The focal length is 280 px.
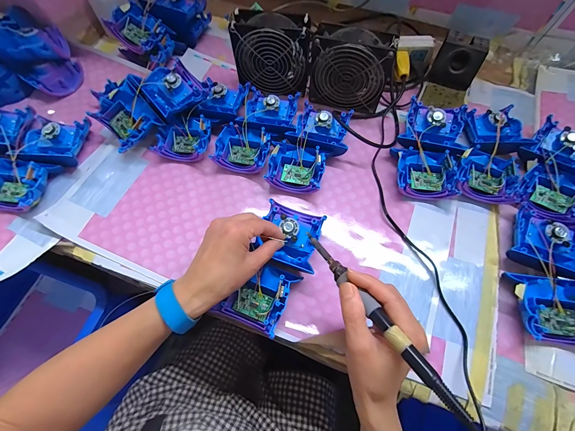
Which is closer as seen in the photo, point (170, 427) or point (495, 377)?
point (495, 377)

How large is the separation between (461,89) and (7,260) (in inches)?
28.92

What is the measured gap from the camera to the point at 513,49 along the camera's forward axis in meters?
0.533

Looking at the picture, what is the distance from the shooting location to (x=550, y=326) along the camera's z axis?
32.6 centimetres

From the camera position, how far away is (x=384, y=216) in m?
0.407

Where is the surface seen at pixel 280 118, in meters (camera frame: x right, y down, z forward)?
(-0.012, -0.159, 0.456)

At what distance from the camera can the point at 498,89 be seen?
1.676 feet

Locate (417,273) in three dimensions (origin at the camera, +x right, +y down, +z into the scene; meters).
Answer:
(0.173, 0.077, 0.371)

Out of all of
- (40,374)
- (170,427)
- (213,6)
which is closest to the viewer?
(40,374)

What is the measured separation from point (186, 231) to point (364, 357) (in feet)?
0.926

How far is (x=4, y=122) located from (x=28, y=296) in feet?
1.936

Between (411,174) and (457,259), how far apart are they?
13.5 centimetres

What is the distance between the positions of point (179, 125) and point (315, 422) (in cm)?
53.0

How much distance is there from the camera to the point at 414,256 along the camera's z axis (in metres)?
0.382

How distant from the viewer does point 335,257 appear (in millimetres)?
384

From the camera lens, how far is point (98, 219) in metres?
0.405

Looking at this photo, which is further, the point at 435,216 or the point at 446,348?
the point at 435,216

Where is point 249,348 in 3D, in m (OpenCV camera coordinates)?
(-0.076, 0.266, 0.559)

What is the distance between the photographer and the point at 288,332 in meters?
0.340

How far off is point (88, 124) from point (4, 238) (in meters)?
0.205

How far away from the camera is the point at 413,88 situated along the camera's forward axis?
1.701ft

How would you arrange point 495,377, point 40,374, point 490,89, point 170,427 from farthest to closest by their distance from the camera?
point 490,89 → point 170,427 → point 495,377 → point 40,374
